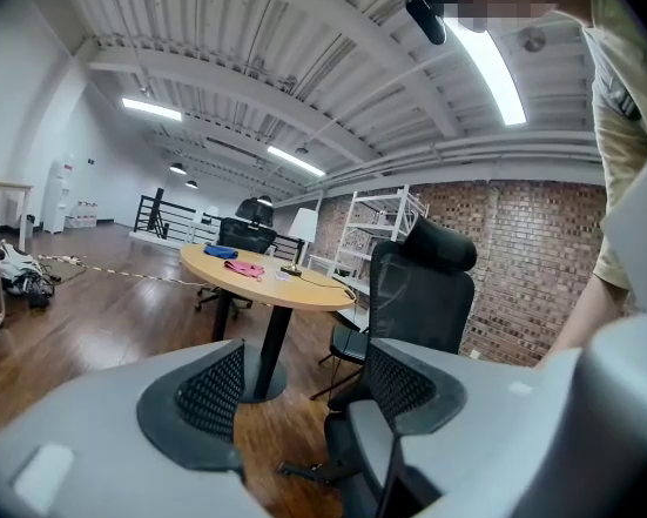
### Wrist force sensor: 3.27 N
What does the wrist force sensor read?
The wrist force sensor reads 3.27 N.

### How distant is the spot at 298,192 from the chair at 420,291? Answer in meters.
5.46 meters.

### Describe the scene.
A wide-angle view shows a large room with a round wooden table holding blue and pink cloths and a lamp, with black mesh-backed chairs nearby. Behind it are a white shelf, a brick wall and a dark railing. Part of a person is visible at the right edge, and grey and black gripper parts fill the foreground.

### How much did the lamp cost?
I can't tell from the photo.

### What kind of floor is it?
It is a brown wood-look floor.

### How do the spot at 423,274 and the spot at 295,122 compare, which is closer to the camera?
The spot at 423,274.

